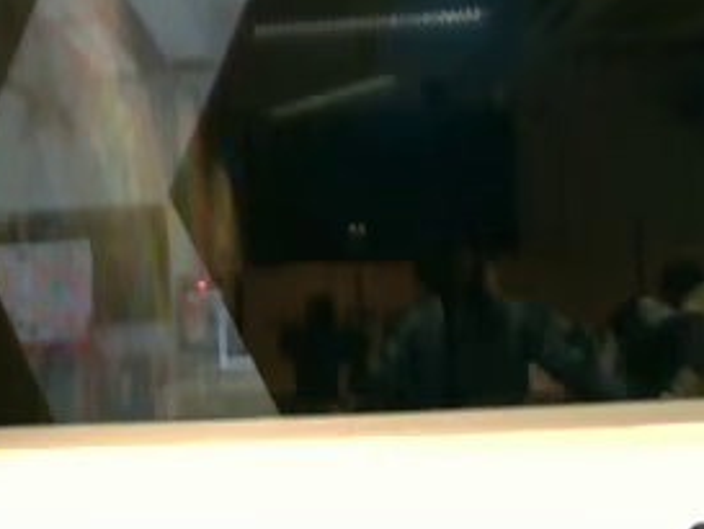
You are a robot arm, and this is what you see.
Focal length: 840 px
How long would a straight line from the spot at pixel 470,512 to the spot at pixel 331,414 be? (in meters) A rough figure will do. 0.15 meters
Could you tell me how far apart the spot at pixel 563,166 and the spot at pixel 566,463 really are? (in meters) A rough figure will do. 0.27 meters
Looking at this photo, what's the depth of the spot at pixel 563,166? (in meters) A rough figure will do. 0.80 meters
